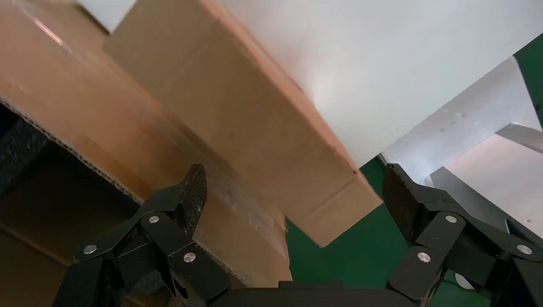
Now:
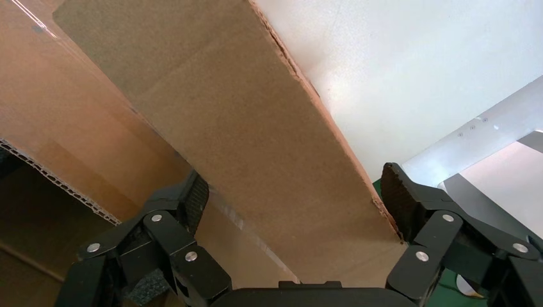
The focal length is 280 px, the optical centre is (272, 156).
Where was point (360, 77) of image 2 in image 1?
[339, 73]
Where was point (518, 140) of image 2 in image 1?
[496, 132]
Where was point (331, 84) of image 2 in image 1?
[314, 80]
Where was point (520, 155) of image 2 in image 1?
[498, 146]
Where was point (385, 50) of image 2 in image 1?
[359, 49]
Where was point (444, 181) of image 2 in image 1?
[431, 175]
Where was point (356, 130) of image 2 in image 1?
[339, 120]
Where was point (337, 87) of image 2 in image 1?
[319, 82]
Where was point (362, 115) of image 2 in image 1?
[343, 107]
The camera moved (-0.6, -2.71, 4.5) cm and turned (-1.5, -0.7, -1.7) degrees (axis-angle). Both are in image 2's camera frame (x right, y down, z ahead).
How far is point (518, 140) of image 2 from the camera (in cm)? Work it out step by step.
Match in image 1: (496, 132)
Lens distortion: small
Without the rotation = (496, 132) rotated by (1.5, 0.7, 1.7) degrees = (503, 131)
Parallax in x = 503 - 518 = -15 px
Pixels from centre = 503 - 272 = 231 px
Depth = (focal length * move right - pixels from centre * move ahead) / parallax = (280 * (-0.6) - 231 * 4.5) / (-15) = (-168 - 1039.5) / (-15) = -1207.5 / (-15) = 80.5 cm
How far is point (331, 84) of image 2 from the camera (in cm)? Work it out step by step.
Match in image 1: (314, 80)
Lens distortion: small
Without the rotation = (314, 80) rotated by (1.5, 0.7, 1.7) degrees = (320, 73)
Parallax in x = 320 - 331 = -11 px
Pixels from centre = 320 - 272 = 48 px
Depth = (focal length * move right - pixels from centre * move ahead) / parallax = (280 * (-0.6) - 48 * 4.5) / (-11) = (-168 - 216) / (-11) = -384 / (-11) = 34.9 cm
